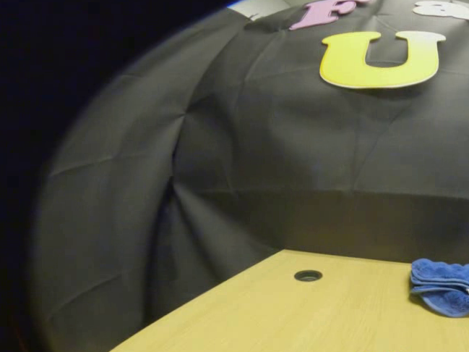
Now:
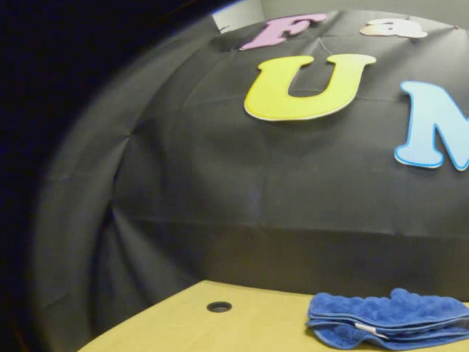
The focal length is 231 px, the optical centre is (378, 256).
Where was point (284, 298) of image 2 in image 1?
[377, 266]
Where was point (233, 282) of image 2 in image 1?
[317, 251]
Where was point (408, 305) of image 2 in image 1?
out of view
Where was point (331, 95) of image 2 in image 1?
[413, 66]
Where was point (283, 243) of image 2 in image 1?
[377, 209]
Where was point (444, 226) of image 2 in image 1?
out of view
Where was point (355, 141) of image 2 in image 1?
[442, 111]
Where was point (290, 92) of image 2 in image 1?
[368, 62]
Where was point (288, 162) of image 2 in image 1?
[379, 128]
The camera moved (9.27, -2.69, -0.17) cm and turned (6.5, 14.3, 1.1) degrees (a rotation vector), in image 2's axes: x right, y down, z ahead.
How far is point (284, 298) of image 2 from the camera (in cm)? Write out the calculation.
In image 1: (377, 266)
Lens distortion: too large to triangulate
Estimated depth ≈ 54.3 cm
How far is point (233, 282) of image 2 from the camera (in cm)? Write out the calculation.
In image 1: (317, 251)
Lens distortion: too large to triangulate
Estimated depth ≈ 54.3 cm
